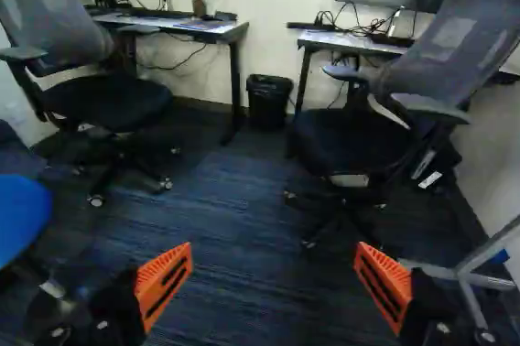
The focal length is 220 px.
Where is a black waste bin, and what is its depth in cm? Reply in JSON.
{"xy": [268, 104], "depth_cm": 181.5}
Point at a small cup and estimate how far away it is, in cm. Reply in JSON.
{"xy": [199, 6], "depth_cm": 157.6}
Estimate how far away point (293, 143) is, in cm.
95.3
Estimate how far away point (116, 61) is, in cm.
116.9
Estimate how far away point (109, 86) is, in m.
1.11
